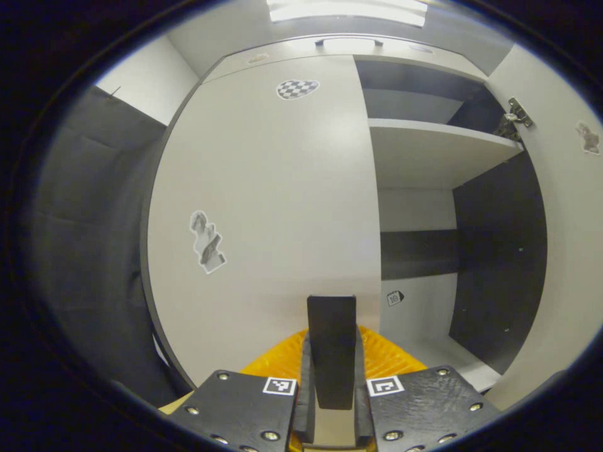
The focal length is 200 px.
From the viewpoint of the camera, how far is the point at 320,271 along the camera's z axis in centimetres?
15.2

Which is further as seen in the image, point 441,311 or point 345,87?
point 441,311

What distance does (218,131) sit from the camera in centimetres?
18.6

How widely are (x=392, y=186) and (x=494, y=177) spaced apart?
0.215m

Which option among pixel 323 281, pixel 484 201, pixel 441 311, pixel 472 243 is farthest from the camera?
pixel 441 311

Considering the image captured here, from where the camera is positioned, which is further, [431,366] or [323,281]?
[431,366]

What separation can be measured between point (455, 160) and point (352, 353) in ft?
1.008

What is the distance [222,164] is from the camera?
0.589 feet

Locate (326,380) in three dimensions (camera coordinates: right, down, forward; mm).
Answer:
(13, 133, 108)

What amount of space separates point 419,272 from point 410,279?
28 millimetres

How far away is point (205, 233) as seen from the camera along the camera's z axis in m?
0.176

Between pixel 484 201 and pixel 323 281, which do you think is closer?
pixel 323 281

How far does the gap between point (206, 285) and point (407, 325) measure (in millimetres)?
455

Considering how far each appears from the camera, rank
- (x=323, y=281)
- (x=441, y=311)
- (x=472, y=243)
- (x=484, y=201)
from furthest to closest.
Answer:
(x=441, y=311)
(x=472, y=243)
(x=484, y=201)
(x=323, y=281)

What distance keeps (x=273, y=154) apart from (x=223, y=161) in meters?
0.053

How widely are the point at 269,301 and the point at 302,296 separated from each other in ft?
0.098

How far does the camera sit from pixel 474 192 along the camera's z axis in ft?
0.912

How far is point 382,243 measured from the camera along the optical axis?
1.338ft

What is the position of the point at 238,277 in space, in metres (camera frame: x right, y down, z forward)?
(-0.057, 0.050, 0.166)

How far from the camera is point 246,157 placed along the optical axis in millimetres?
175

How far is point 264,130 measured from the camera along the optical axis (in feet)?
0.572

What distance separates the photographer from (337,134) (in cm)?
16.0

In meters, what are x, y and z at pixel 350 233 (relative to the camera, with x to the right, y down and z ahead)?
(0.038, 0.007, 0.150)
